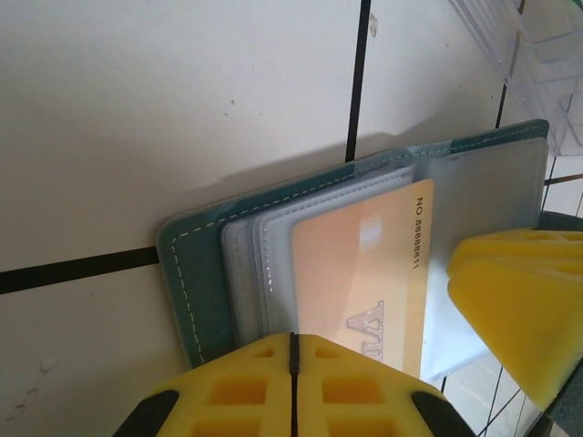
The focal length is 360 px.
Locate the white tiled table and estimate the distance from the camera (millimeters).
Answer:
[137,109], 66 millimeters

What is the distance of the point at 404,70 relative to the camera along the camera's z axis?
0.112 metres

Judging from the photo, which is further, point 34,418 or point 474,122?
point 474,122

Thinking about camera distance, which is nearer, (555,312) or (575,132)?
(555,312)

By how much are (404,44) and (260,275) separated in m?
0.082

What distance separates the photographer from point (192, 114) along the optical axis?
0.238ft

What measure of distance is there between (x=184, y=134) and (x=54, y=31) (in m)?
0.026

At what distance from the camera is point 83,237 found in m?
0.065

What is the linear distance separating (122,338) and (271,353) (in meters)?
0.032

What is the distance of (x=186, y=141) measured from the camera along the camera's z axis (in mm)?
73

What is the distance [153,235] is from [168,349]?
1.11 inches

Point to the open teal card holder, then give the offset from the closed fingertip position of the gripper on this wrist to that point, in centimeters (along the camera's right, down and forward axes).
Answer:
(196, 273), offset (-2.2, -2.3, -1.5)

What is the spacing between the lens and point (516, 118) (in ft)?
0.574

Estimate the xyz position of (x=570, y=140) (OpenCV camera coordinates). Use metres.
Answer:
(0.184, -0.052, 0.233)

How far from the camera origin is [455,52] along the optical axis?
12.7cm

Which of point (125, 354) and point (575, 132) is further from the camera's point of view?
point (575, 132)

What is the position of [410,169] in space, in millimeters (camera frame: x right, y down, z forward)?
(36, -15, 108)

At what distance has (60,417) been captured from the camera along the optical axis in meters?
0.071

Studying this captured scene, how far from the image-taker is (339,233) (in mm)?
95
